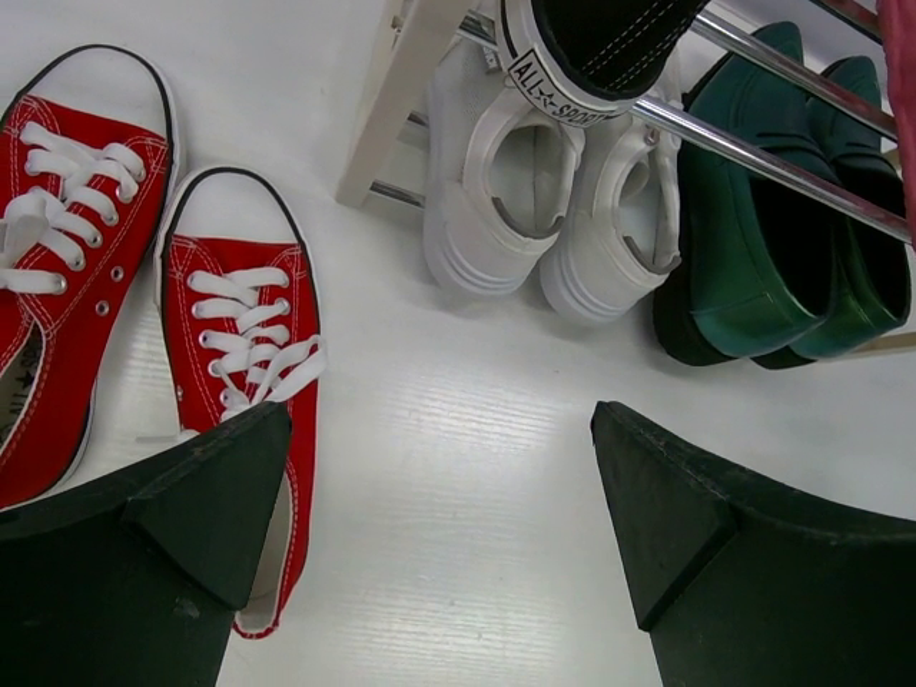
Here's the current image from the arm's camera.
Q: If you flipped this picture across its vertical axis, on which side of the sneaker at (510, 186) would the red shoe at (90, 136) be: left or right?
A: right
Q: If the camera had to face away from the dark shoe at (752, 289), which way would it rotate, left or right?
A: left
Q: If y increases upward from the bottom of the image, is the y of the dark shoe at (752, 289) minus the y of the red shoe at (90, 136) positive or negative?
A: negative
Q: Would moving the red shoe at (90, 136) a bit to the right, as the camera sees it, bring it sideways closer to the sneaker?
A: yes
Q: If the dark shoe at (752, 289) slid sideways at a constant speed, which way, left or right, would get it out of the photo sooner?
A: right
